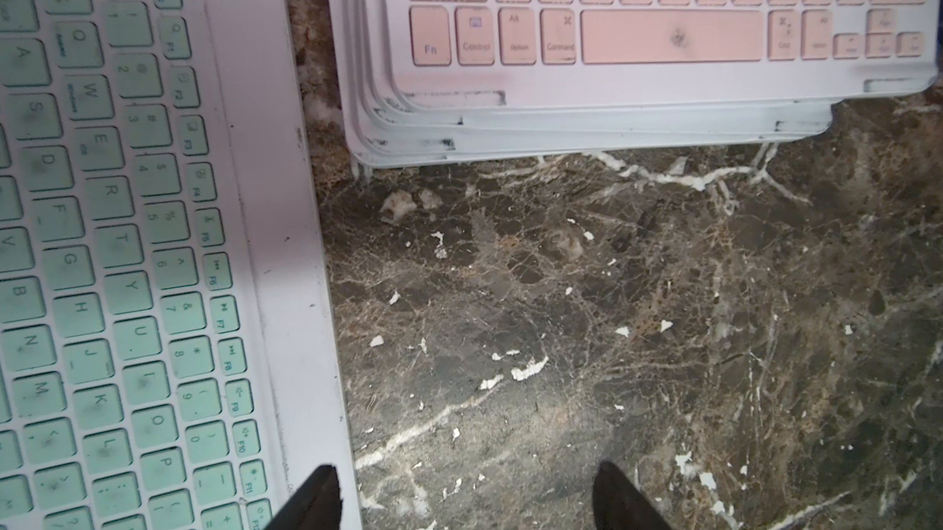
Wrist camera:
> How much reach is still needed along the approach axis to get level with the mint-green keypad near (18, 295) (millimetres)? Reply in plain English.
Something like 62 millimeters.
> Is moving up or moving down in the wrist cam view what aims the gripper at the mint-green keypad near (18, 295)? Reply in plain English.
Up, as the camera sees it.
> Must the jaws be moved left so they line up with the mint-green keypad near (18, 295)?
yes
